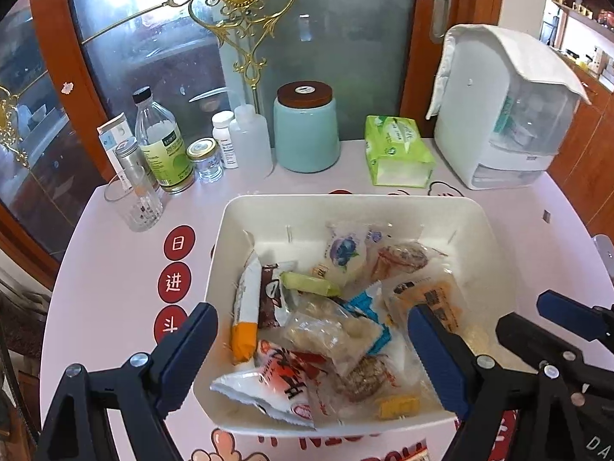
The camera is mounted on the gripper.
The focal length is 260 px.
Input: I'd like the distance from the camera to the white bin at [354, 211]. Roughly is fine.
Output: I'd say 31 centimeters.
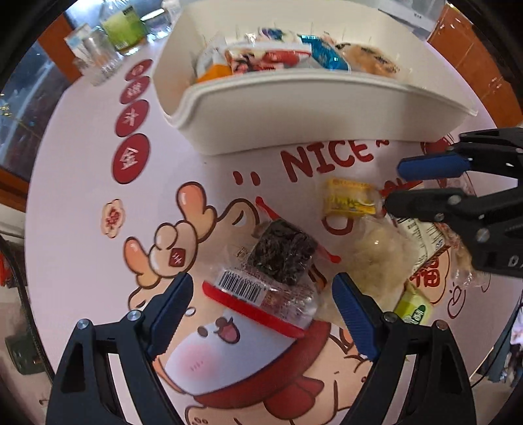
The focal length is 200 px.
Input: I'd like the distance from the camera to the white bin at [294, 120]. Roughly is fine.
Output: I'd say 13 centimeters.
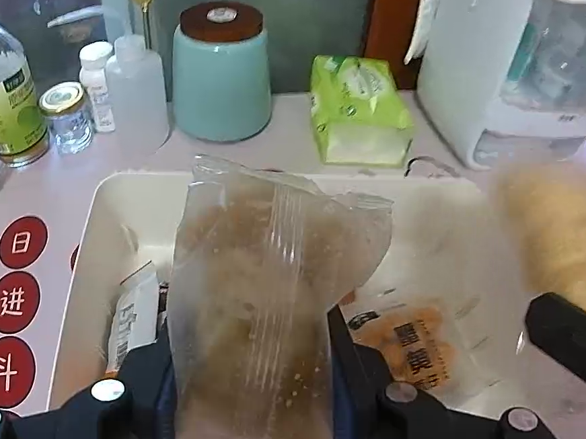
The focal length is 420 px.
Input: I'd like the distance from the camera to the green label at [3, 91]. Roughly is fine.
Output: I'd say 35 centimeters.
